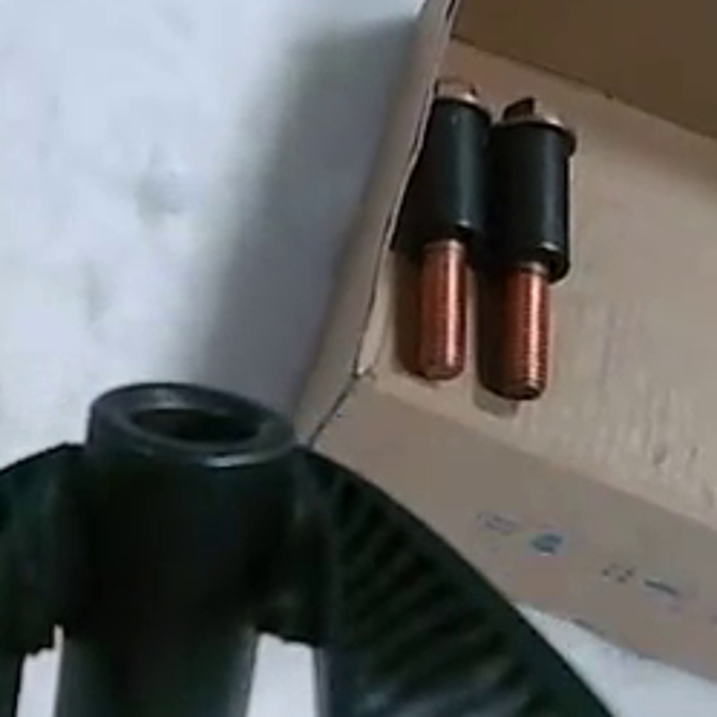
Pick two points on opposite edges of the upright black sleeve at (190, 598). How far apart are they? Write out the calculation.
Physical size ≈ 1.8 cm
Edge pixels: (69, 587), (267, 605)
Size in the image = √((267 - 69)² + (605 - 587)²) = 199 px
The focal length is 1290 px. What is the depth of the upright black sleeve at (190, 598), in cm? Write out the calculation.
Distance = focal length × physical size / size in the image = 1290 × 1.8 / 199 = 11.7 cm
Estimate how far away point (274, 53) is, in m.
0.31
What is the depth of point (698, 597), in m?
0.23
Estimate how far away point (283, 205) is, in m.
0.29
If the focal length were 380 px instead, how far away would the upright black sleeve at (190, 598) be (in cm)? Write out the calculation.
Distance = focal length × physical size / size in the image = 380 × 1.8 / 199 = 3.4 cm
